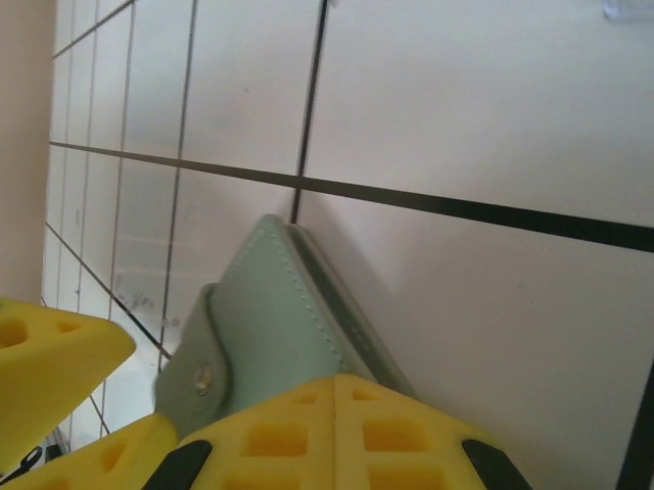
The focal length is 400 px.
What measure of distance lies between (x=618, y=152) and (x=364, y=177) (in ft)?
0.19

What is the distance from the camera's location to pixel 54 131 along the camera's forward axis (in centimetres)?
46.8

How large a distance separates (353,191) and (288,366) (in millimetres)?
51

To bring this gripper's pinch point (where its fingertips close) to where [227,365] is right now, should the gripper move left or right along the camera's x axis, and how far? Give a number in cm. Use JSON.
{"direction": "left", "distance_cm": 3.4}

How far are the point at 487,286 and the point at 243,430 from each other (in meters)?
0.06

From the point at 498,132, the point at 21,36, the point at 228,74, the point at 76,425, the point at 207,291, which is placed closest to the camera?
the point at 498,132

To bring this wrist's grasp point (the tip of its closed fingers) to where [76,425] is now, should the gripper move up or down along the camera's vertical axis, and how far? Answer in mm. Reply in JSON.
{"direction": "down", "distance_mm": 130}

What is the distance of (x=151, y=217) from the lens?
23.0 centimetres

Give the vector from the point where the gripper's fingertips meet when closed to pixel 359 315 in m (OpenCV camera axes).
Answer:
(0.007, -0.017, 0.015)

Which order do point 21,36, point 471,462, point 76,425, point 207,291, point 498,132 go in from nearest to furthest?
point 471,462 < point 498,132 < point 207,291 < point 76,425 < point 21,36

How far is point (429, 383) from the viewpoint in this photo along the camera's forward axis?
9.5 centimetres

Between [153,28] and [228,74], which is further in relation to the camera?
[153,28]

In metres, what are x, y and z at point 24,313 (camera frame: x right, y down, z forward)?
(-0.089, 0.019, 0.118)

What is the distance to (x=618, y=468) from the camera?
6.7cm

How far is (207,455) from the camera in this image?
60 millimetres

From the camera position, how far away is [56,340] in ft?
0.37

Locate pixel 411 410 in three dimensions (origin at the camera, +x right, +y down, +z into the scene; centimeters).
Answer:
(1.5, 2.9, 7.2)

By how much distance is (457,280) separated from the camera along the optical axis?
0.294 ft

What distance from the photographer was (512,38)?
81 mm

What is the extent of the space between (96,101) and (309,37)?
273mm

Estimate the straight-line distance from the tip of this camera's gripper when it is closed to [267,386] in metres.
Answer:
0.03

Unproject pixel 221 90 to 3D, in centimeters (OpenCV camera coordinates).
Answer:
(-4.5, -6.8, 17.1)

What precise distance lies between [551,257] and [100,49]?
367 millimetres

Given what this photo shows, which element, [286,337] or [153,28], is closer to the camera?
[286,337]

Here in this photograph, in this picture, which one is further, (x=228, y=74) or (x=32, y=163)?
(x=32, y=163)

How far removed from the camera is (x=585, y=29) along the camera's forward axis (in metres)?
0.07

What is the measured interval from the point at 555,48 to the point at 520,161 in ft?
0.07
